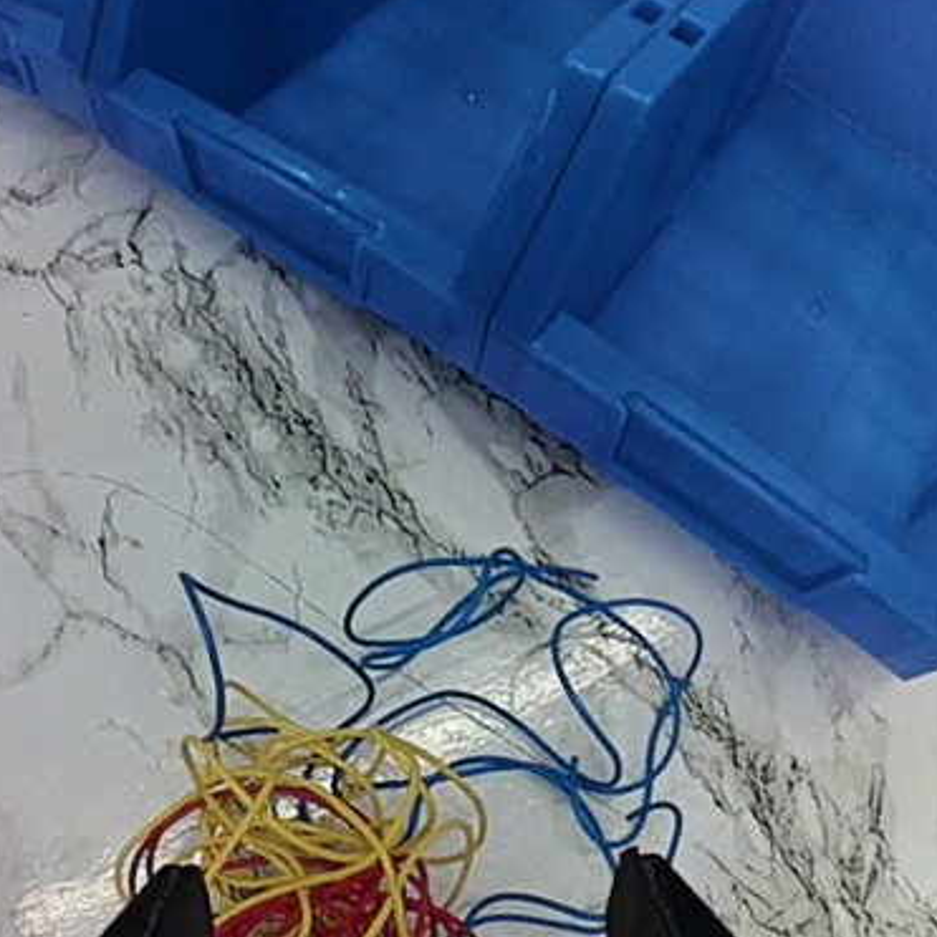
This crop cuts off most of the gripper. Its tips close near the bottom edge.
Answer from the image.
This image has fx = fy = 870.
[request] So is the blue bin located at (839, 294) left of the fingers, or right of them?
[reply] The blue bin located at (839, 294)? right.
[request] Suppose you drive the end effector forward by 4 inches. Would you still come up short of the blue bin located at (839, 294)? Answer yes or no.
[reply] yes
